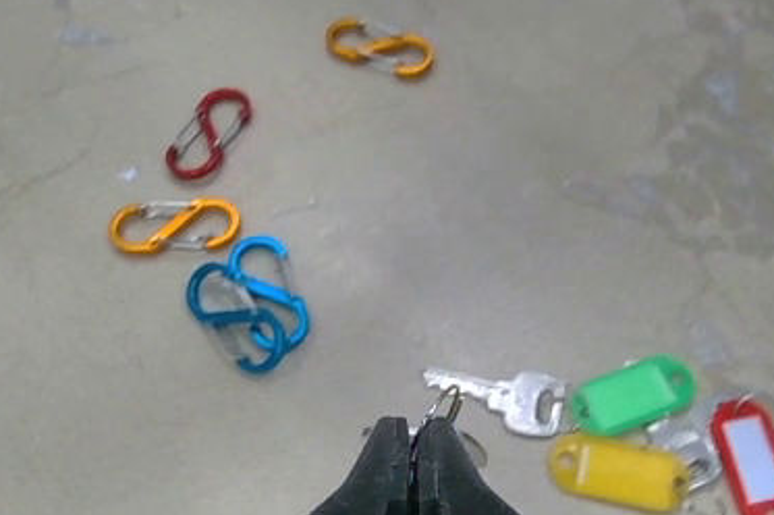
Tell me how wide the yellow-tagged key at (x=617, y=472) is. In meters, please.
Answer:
Roughly 0.021 meters
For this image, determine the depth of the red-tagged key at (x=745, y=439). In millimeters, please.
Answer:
Roughly 291 millimeters
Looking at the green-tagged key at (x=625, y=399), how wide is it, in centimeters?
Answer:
Roughly 2.2 centimeters
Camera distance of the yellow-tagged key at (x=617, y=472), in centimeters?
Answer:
Roughly 28.4 centimeters
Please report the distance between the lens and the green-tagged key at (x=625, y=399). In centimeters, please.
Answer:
Roughly 29.6 centimeters
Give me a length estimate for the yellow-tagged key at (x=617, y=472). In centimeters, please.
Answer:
Roughly 5.0 centimeters
